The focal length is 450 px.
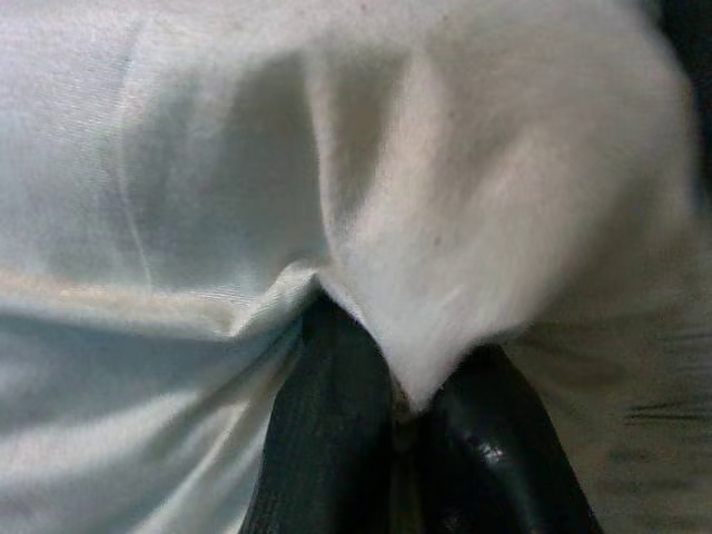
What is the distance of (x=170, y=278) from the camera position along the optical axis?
0.260 feet

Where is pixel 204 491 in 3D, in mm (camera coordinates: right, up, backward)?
(-29, -43, -87)

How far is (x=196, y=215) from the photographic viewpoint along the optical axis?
0.235 feet

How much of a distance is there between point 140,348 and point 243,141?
0.043 metres

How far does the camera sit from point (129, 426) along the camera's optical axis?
84mm

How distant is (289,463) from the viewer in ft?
0.186

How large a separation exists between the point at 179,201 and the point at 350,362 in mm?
36

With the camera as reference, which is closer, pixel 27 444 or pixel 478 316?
pixel 478 316

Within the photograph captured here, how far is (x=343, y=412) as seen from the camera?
60 millimetres

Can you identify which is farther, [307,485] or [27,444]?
[27,444]

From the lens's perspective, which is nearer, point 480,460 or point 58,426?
point 480,460

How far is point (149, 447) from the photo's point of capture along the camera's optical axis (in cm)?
8.4

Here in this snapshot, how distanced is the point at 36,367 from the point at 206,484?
3.9cm

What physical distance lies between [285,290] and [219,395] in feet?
0.087

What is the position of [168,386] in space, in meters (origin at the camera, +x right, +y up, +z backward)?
(-0.035, -0.023, -0.083)

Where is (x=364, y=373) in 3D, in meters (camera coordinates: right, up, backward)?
(0.001, -0.015, -0.064)

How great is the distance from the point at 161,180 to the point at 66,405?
0.051 meters

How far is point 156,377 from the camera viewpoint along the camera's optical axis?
0.083 meters

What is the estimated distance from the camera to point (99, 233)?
78 mm

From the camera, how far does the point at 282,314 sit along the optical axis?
0.248 feet
